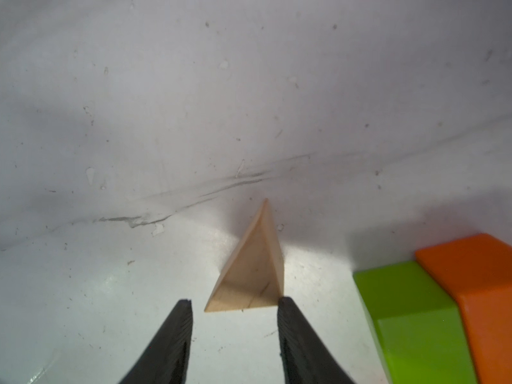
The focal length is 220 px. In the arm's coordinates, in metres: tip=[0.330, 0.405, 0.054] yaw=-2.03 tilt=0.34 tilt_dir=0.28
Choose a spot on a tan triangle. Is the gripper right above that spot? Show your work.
Tan triangle: at (253, 266)
Going straight down, the gripper lands at: (237, 300)
Offset right in the picture ~ 0.008 m
Offset up in the picture ~ 0.018 m
Picture right, in the arm's axes = (cos(yaw), sin(yaw)) = (cos(-2.03), sin(-2.03)) = (-0.443, -0.896)
Picture up, in the arm's axes = (-sin(yaw), cos(yaw)) = (0.896, -0.443)
Move = offset right * picture right + offset up * picture up = 0.008 * (-0.443, -0.896) + 0.018 * (0.896, -0.443) = (0.013, -0.015) m
Target = tip + move = (0.330, 0.405) + (0.013, -0.015) = (0.343, 0.390) m
Distance to move = sqrt(0.013**2 + (-0.015)**2) = 0.01985 m
Lined up (within 0.02 m)? 0.01985 < 0.02, so yes
